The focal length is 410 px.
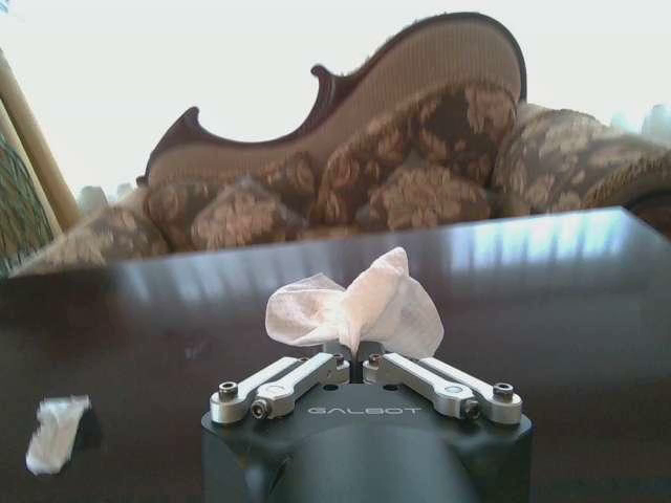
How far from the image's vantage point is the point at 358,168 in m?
1.478

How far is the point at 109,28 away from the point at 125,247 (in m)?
1.351

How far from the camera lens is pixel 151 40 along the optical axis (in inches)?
77.62

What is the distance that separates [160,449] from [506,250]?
42.4 centimetres

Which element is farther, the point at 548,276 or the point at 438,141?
the point at 438,141

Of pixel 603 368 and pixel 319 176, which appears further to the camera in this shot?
pixel 319 176

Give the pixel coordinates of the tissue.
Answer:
(356,308)

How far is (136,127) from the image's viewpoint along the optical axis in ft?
7.586

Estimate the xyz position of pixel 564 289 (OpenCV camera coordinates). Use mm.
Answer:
(244, 38, 423)

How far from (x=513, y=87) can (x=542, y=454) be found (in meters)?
1.574

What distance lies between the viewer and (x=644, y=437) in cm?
27.5

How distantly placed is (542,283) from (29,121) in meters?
2.717

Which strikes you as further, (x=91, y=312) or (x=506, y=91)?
(x=506, y=91)

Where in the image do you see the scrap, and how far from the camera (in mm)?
(58, 432), 323 mm

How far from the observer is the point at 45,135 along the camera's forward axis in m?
2.325

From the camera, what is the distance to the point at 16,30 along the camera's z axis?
2.124 m

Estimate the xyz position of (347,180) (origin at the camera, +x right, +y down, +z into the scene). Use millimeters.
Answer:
(64, -262, 1487)

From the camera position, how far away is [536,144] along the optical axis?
123.5 cm

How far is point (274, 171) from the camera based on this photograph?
159.1cm

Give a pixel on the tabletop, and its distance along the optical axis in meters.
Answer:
(587, 315), 0.386 meters
